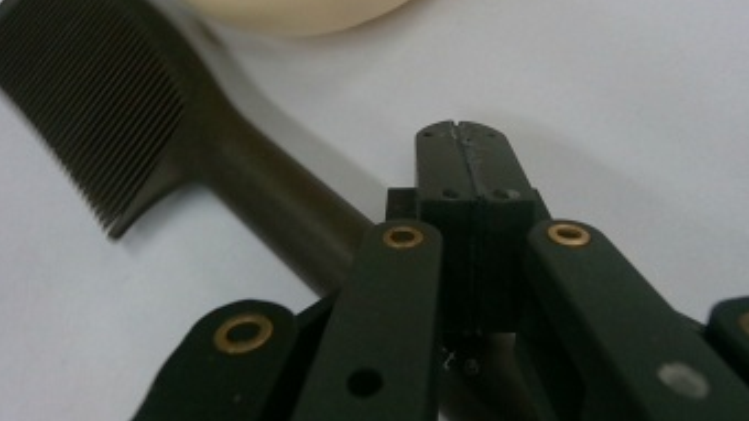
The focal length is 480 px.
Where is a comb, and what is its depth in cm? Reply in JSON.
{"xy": [98, 69], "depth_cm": 13.7}
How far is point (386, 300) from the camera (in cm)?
6.1
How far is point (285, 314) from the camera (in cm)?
6.2
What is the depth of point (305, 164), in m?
0.12
